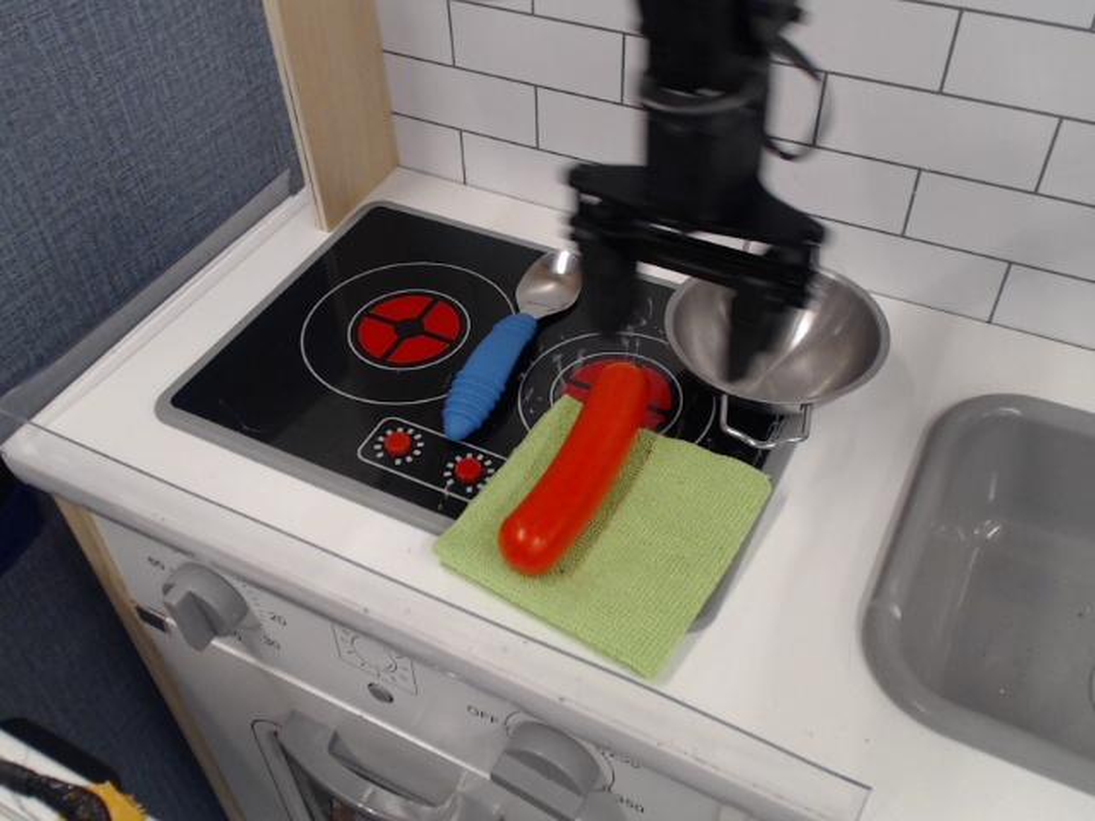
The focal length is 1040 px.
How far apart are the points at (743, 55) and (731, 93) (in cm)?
1.2
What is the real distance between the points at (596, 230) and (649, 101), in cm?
6.5
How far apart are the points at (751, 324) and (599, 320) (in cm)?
6.8
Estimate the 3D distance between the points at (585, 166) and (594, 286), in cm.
4.5
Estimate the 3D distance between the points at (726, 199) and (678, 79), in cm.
5.0
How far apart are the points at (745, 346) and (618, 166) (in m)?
0.08
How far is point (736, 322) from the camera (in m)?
0.38
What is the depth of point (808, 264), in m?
0.36
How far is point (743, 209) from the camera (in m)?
0.37
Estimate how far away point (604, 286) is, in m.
0.40
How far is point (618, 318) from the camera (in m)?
0.42
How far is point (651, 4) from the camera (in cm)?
32.1
